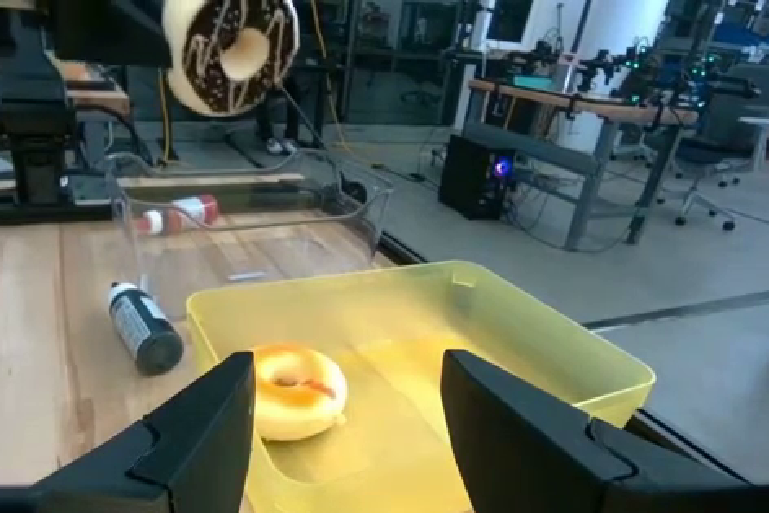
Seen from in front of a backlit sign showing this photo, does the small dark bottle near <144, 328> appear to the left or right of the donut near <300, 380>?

left

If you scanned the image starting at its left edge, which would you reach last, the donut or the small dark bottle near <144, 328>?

the donut

